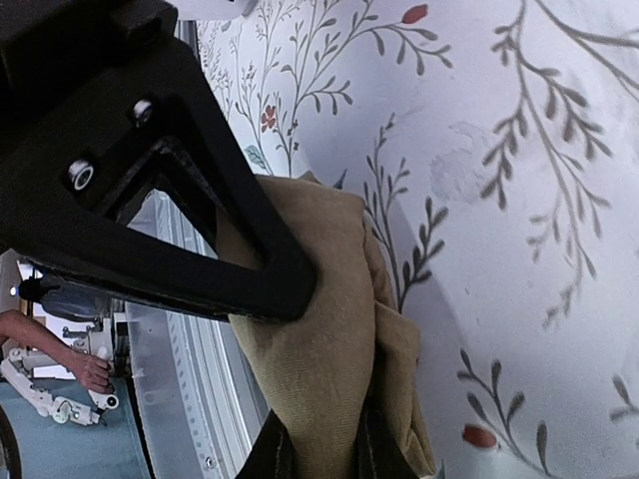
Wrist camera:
- farther object (the cloth at pixel (329, 339) | the spot at (71, 146)): The cloth at pixel (329, 339).
- greater camera distance (the spot at (501, 184), the spot at (408, 182)): The spot at (408, 182).
- farther from lens, the spot at (448, 382) or the spot at (116, 135): The spot at (448, 382).
- d(the cloth at pixel (329, 339), the spot at (71, 146)): 7.2 centimeters.
- distance from the spot at (456, 436) to the spot at (501, 184): 7.0 centimeters.
